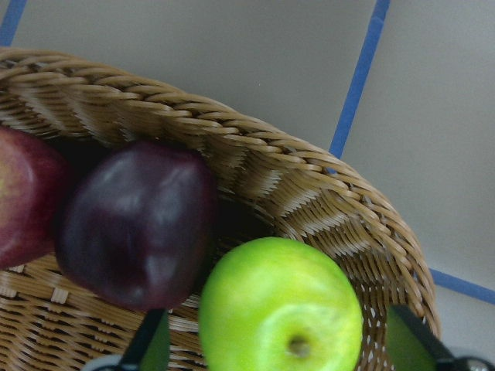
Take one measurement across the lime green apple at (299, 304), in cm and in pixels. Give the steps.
True size ≈ 8.1 cm
Endpoints: (199, 304), (359, 304)
Size in pixels = 359 − 199 = 160 px
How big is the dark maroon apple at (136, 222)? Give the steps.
True size ≈ 8.0 cm
Endpoints: (118, 304), (156, 141)
Size in pixels = √((156 − 118)² + (304 − 141)²) = 167 px
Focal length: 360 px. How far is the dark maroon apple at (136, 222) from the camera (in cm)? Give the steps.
Depth = focal length × true size / size in pixels = 360 × 8.0 / 167 = 17.2 cm
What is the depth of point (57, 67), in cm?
17.1
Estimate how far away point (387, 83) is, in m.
0.261
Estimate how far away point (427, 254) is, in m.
0.267
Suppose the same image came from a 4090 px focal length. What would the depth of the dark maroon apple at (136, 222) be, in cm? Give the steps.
Depth = focal length × true size / size in pixels = 4090 × 8.0 / 167 = 195.9 cm
